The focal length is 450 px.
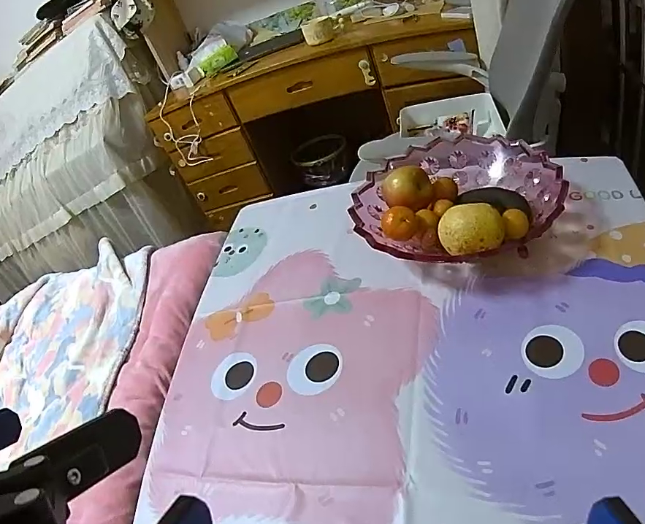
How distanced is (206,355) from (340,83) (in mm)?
1047

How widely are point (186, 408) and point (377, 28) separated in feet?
4.108

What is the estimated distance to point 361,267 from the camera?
58.8cm

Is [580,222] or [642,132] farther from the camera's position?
[642,132]

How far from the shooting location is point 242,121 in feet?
4.880

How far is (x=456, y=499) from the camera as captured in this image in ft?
1.088

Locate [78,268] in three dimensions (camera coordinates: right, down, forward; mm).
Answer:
(-1137, -35, 1870)

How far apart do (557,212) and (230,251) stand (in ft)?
1.642

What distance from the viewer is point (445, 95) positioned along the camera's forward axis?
1.298 meters

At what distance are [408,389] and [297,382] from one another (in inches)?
5.13

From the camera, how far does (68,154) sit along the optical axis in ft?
5.097

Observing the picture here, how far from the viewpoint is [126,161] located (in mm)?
1564

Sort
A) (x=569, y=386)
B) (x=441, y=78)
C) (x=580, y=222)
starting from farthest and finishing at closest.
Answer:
1. (x=441, y=78)
2. (x=580, y=222)
3. (x=569, y=386)

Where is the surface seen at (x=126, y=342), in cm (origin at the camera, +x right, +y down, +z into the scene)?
(-42.9, 15.0, 89.3)

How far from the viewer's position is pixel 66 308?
1111 mm

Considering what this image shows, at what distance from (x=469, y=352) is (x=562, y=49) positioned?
31.41 inches

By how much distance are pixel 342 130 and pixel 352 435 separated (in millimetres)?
1650

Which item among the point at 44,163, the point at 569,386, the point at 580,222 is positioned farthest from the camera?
the point at 44,163

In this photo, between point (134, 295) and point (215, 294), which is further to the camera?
point (134, 295)

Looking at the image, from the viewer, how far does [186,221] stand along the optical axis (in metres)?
1.811

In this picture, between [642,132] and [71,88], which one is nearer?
[642,132]

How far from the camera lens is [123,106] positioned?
5.028ft

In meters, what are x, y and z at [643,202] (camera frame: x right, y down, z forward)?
(0.432, -0.110, 0.505)
